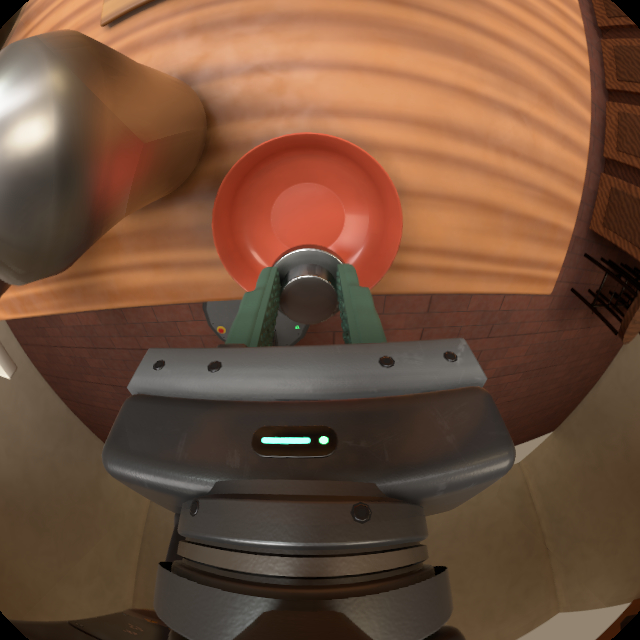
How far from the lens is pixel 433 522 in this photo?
366.7 cm

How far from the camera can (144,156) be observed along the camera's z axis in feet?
0.40

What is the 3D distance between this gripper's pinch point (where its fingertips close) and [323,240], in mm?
150

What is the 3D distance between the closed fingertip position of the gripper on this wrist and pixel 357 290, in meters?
0.04

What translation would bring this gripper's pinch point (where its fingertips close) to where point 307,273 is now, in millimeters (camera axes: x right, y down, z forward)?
(0, -1, -15)

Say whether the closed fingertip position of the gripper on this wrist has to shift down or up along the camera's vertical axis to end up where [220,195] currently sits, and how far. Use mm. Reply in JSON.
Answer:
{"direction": "up", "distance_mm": 92}

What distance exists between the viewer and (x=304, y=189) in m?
0.26

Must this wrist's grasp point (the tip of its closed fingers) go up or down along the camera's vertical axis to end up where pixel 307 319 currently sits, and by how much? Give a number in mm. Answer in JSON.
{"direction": "down", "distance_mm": 25}

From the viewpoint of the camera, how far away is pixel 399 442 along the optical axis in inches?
2.02

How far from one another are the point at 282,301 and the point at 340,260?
0.04m

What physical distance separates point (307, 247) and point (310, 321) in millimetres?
46

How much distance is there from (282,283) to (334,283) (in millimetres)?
33

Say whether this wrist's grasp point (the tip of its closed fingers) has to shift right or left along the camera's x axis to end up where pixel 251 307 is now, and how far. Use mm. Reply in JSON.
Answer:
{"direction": "left", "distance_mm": 25}

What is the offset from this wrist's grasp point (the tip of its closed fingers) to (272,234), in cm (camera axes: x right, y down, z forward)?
(-4.8, -7.3, 12.6)

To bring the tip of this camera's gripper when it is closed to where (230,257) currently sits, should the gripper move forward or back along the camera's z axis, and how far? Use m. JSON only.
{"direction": "forward", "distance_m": 0.102}

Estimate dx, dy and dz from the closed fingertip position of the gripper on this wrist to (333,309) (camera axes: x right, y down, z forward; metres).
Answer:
(0.016, 0.019, -0.001)

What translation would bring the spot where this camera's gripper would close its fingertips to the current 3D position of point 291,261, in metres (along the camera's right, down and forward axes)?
(-0.010, -0.010, -0.004)

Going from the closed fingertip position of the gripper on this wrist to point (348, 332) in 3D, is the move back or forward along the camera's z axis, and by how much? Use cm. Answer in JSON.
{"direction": "back", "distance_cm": 5.4}

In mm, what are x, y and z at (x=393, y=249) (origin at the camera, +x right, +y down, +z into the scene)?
(76, -73, 256)

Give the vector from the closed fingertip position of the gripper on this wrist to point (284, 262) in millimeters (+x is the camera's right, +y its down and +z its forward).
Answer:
(-15, -10, -4)
